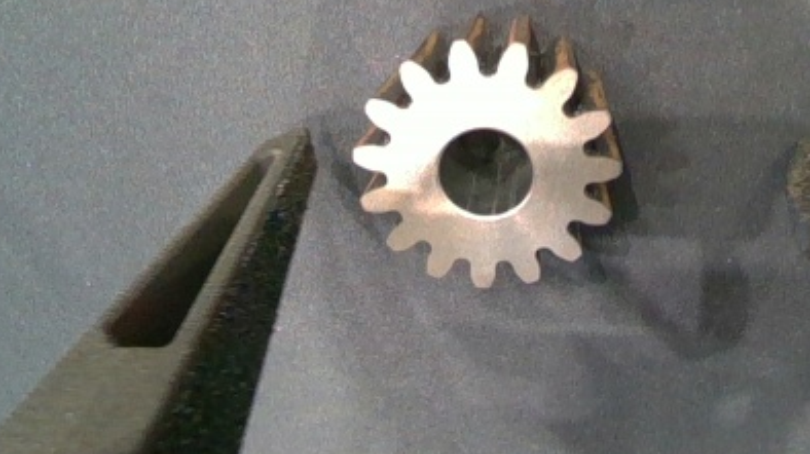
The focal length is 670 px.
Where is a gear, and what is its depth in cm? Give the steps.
Pixel: (490, 175)
Endpoints: (370, 186), (610, 123)
Size in the image = sqrt((610 - 370)^2 + (186 - 123)^2) = 248 px
Physical size ≈ 4.1 cm
Depth = focal length * physical size / size in the image = 670 * 4.1 / 248 = 11.1 cm
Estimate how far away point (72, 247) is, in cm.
14.6
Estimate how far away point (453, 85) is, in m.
0.10
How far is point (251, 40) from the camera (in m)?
0.13
